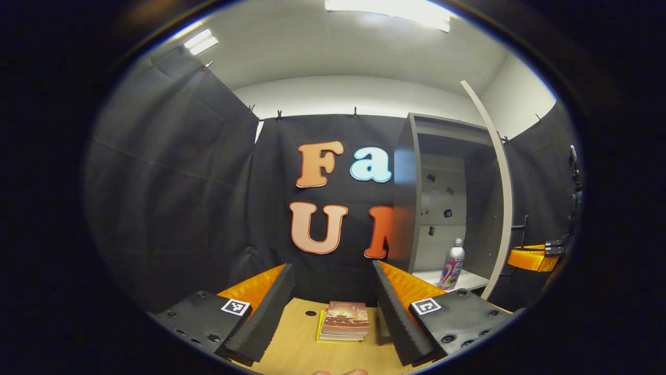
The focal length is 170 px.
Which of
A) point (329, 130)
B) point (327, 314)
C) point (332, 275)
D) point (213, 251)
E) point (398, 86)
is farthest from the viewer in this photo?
point (398, 86)

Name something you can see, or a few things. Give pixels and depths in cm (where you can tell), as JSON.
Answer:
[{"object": "cabinet", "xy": [416, 198], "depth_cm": 39.6}, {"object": "table", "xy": [296, 349]}]

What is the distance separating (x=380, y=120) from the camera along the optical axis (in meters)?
0.968

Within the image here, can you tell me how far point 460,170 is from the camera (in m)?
0.622

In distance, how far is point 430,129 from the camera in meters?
0.448

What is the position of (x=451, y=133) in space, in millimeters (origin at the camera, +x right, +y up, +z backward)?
(407, 212, -428)

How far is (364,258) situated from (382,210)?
291mm

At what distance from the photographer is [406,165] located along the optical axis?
20.49 inches

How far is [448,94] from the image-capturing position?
5.062 feet

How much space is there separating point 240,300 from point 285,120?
1.199m

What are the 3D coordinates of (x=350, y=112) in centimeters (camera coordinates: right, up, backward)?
(12.9, 59.4, -102.7)

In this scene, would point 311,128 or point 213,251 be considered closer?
point 213,251

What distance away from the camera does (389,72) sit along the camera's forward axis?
161.5cm

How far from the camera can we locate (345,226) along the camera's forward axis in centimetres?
80.9

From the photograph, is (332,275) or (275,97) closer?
(332,275)

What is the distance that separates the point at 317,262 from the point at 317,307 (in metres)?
0.320

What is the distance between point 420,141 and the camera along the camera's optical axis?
53.0 centimetres

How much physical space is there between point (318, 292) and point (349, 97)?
221.9 centimetres
